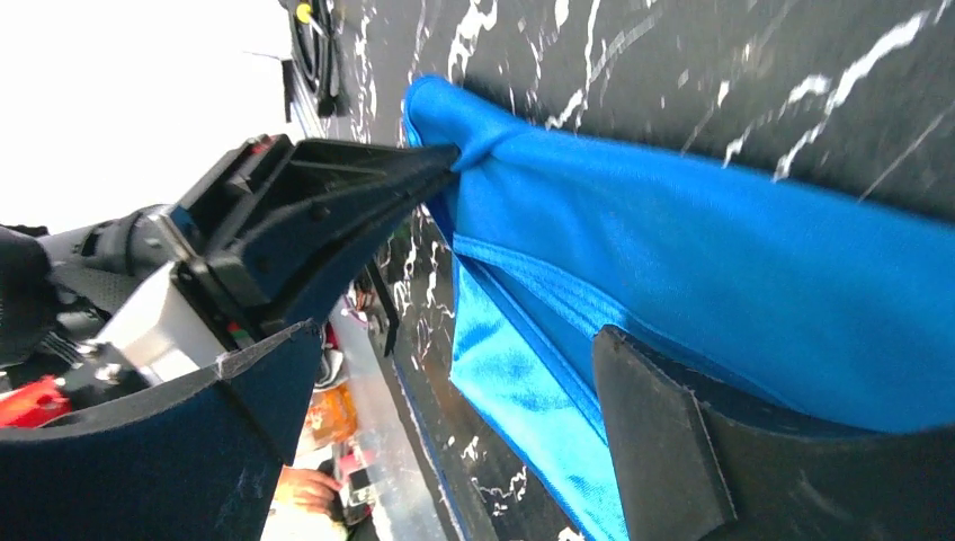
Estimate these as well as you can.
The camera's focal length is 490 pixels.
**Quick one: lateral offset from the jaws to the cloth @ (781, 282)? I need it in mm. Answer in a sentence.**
The left-right offset of the cloth @ (781, 282) with respect to the end effector is 76 mm right.

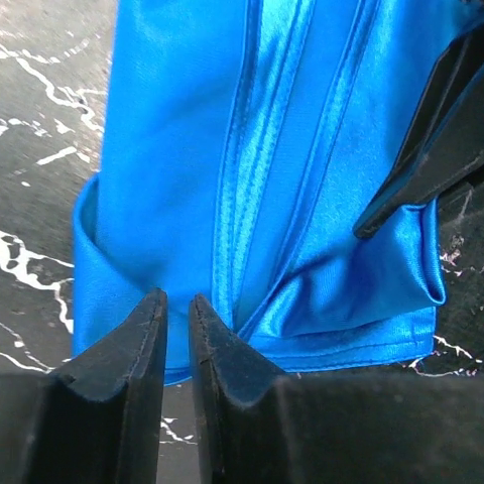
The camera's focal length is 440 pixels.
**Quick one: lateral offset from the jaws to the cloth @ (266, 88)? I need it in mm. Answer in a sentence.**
The left-right offset of the cloth @ (266, 88) with respect to the end effector is 38 mm right.

